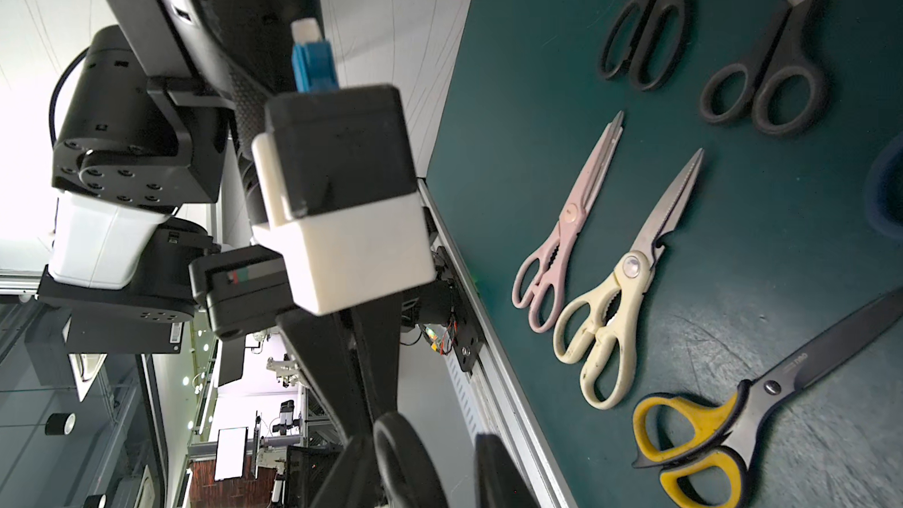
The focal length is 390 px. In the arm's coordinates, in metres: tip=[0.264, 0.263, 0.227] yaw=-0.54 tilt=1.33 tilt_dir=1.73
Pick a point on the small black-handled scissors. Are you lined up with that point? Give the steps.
Small black-handled scissors: pixel (777, 61)
Going straight down, the gripper lands at: (873, 444)
Offset right in the picture ≈ 0.022 m (measured parallel to the ground, though from here the point appears left of the landing spot)
Offset up in the picture ≈ 0.177 m
Picture right, in the arm's axes = (cos(yaw), sin(yaw)) = (cos(-0.54), sin(-0.54)) = (0.858, -0.514)
Picture up, in the arm's axes = (-sin(yaw), cos(yaw)) = (0.514, 0.858)
Move = offset right · picture right + offset up · picture up = 0.022 · (0.858, -0.514) + 0.177 · (0.514, 0.858) = (0.110, 0.141) m
Goal = tip + move = (0.264, 0.263) + (0.110, 0.141) = (0.374, 0.404) m
Length of the move = √(0.110² + 0.141²) = 0.179 m
Lined up (within 0.02 m)? 0.179 ≥ 0.02, so no
